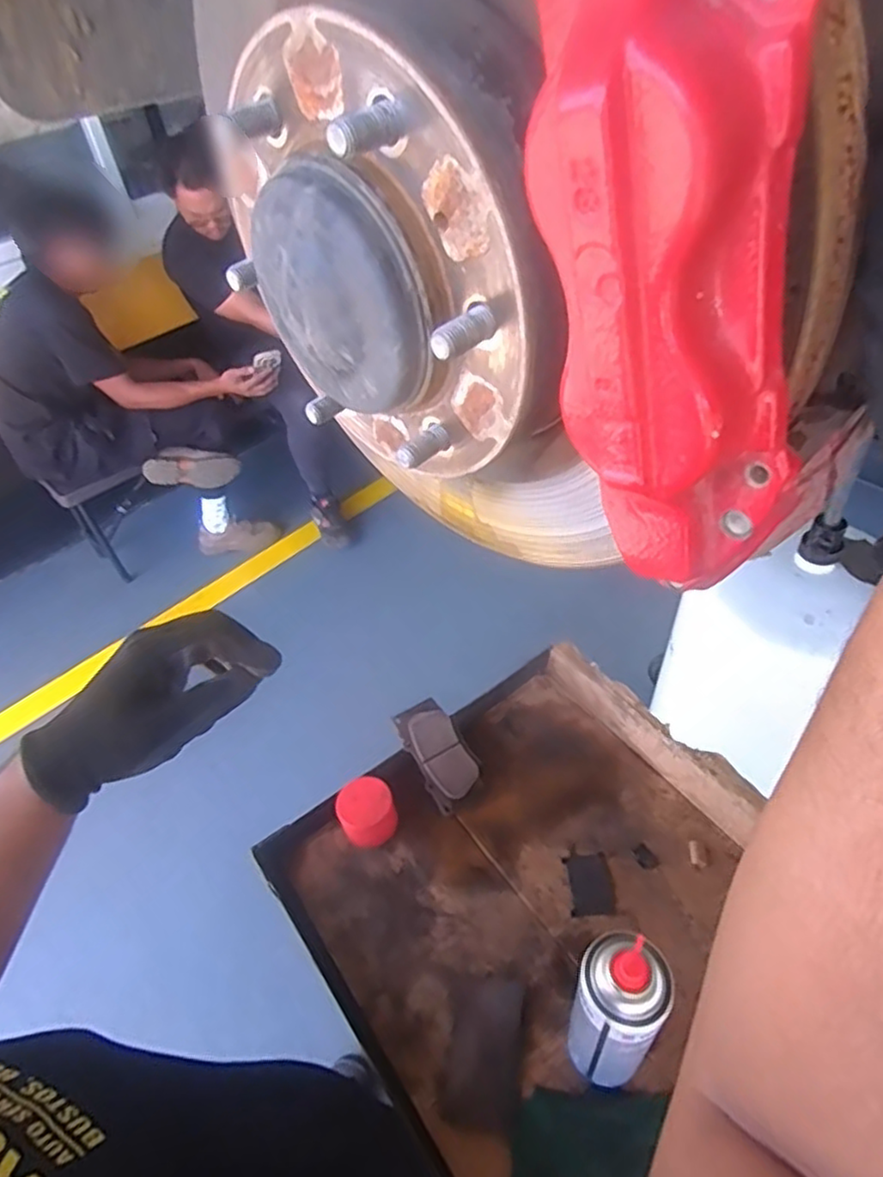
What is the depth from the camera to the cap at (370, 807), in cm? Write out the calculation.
Edge pixels: (366, 775), (366, 848)
Physical size parallel to the image plane ≈ 8.5 cm
Apparent size = 848 - 775 = 73 px
Focal length ≈ 660 px
Depth = focal length × physical size / apparent size = 660 × 8.5 / 73 = 76.8 cm
